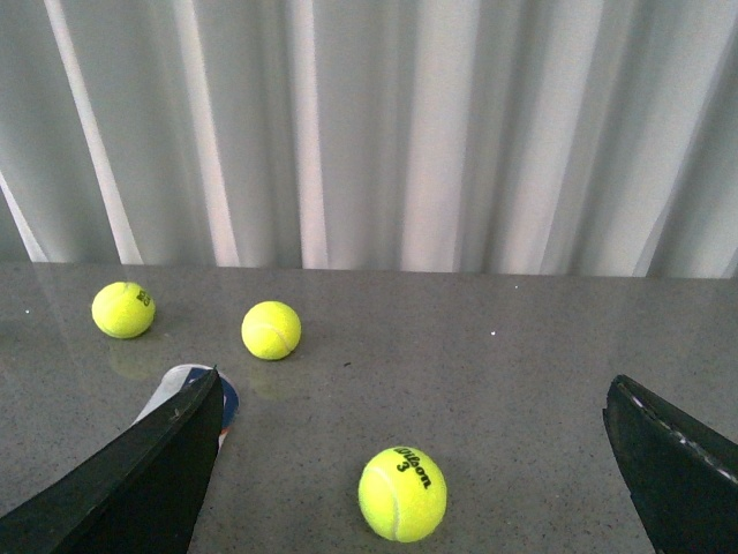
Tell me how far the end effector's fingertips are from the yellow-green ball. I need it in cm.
26.0 cm
